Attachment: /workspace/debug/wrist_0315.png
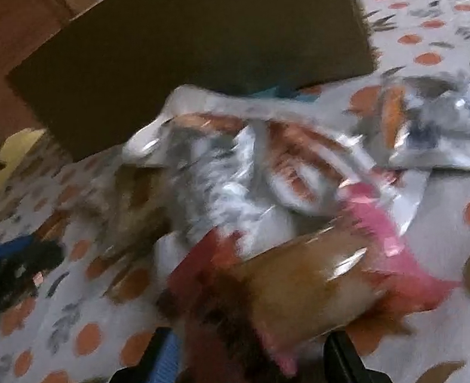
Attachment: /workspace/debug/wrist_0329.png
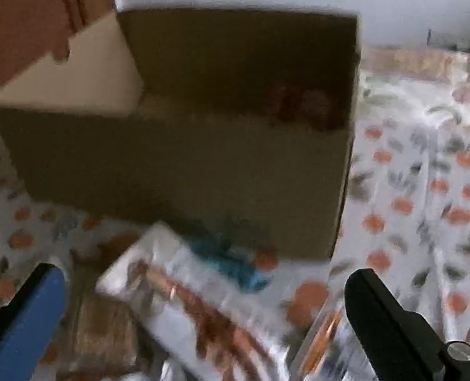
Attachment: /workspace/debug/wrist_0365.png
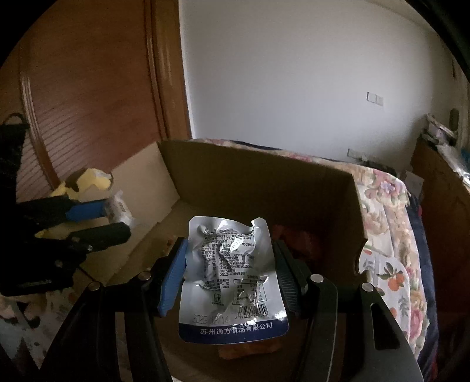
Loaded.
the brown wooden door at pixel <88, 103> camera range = 20.4 inches
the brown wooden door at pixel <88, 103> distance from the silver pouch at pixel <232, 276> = 33.9 inches
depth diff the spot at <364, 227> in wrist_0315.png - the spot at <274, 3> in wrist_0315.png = -3.6 inches
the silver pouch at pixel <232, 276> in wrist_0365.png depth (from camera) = 3.8 inches
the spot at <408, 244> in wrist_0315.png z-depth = 5.4 inches
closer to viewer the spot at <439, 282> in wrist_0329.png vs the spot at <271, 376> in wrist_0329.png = The spot at <271, 376> in wrist_0329.png
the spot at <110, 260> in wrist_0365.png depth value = 8.4 inches
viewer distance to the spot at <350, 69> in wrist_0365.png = 40.2 inches
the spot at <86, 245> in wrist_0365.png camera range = 3.9 inches
